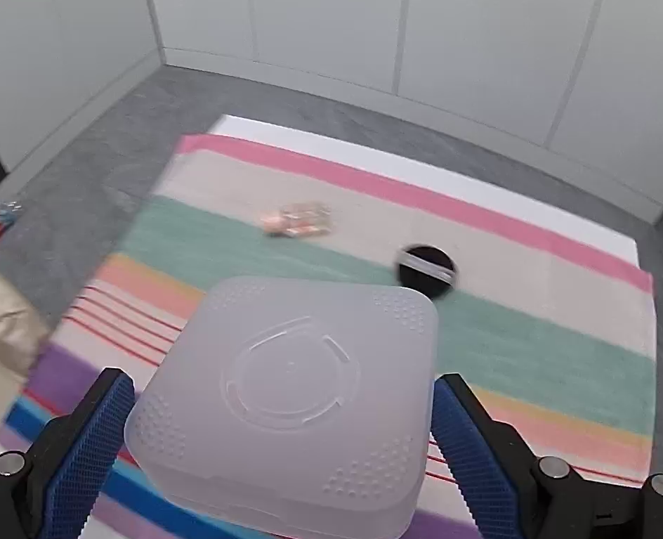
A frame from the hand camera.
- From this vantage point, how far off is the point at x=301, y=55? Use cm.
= 119.0
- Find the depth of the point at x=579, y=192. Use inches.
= 43.6
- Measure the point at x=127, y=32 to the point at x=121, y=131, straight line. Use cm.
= 36.9
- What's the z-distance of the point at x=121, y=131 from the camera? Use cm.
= 118.6
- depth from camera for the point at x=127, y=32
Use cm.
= 117.7
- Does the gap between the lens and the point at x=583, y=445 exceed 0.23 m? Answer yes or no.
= yes
